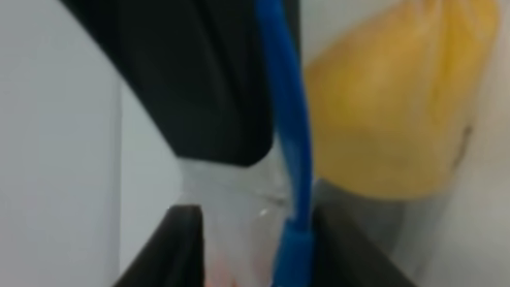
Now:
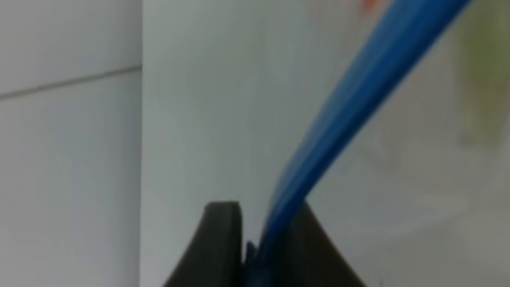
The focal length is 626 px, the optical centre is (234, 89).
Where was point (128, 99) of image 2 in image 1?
out of view
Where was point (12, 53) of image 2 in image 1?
out of view
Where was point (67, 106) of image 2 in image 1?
out of view
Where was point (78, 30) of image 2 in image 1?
out of view
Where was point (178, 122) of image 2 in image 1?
out of view
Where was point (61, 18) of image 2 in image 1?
out of view
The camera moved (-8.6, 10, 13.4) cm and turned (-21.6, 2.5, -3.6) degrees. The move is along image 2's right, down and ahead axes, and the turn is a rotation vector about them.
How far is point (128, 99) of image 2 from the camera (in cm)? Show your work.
In image 1: out of view, so can't triangulate
Depth: about 49.4 cm
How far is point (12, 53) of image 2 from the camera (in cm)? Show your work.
In image 1: out of view, so can't triangulate
Depth: about 48.1 cm
